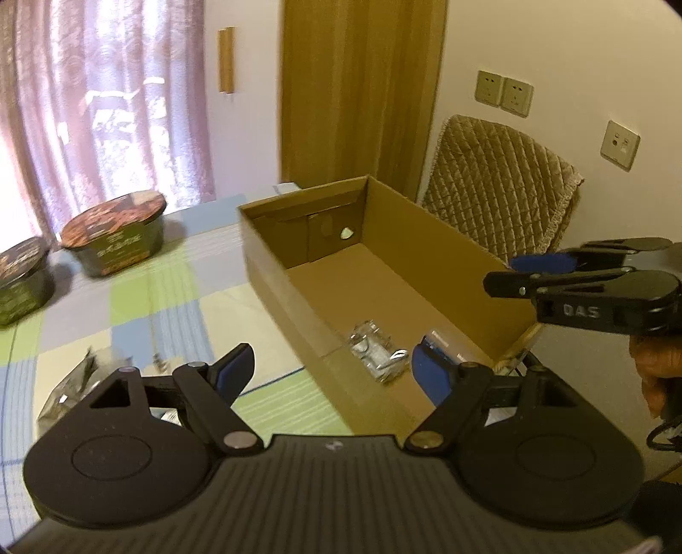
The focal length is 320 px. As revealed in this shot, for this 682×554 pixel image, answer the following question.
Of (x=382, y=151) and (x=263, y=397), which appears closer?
(x=263, y=397)

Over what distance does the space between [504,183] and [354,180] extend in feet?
1.505

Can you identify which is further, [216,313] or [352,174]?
[352,174]

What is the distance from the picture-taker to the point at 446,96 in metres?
0.800

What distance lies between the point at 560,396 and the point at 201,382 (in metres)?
0.106

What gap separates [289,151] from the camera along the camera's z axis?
696 mm

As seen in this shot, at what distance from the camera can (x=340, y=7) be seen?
52.4 centimetres

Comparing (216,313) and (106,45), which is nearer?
(216,313)

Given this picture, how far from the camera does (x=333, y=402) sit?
1.042 ft

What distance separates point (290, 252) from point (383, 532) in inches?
17.86

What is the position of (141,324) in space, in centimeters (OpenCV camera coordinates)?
(-27.2, 7.5, 38.7)

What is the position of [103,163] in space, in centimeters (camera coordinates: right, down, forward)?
(-103.8, -48.9, 109.4)

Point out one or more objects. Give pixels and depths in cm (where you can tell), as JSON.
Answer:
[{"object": "transparent case", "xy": [447, 345]}, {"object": "open brown cardboard box", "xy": [426, 255], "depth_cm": 42.9}, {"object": "clear plastic packet", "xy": [375, 353]}]

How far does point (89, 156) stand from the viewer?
102.6 cm

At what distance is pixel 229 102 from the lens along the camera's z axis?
902mm

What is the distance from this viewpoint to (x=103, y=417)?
0.056 metres

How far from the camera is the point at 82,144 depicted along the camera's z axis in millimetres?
972

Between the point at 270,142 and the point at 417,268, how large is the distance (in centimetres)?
48.6
